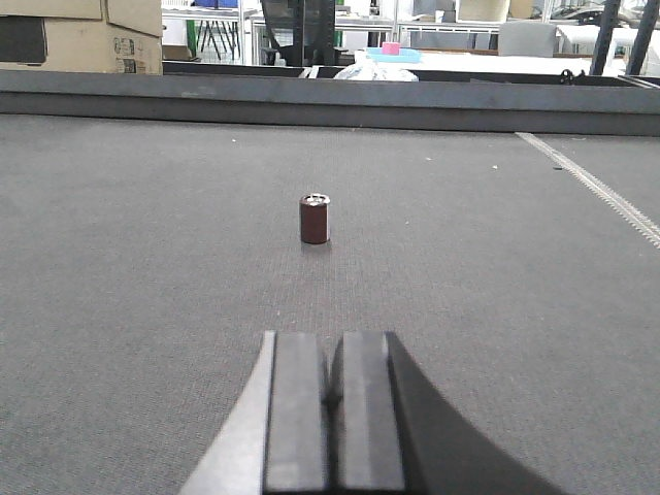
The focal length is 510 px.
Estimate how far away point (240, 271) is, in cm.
44.6
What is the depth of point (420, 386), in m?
0.095
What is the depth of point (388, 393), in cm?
9.2
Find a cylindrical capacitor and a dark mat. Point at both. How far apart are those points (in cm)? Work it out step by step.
Cylindrical capacitor: at (315, 219), depth ~ 49.7 cm
Dark mat: at (156, 268), depth ~ 44.2 cm
Gap across the image ~ 14.3 cm
Depth gap = 49.7 - 44.2 = 5.5 cm
Distance = sqrt(gap across the image**2 + depth gap**2) = sqrt(14.3**2 + 5.5**2) = 15.3 cm
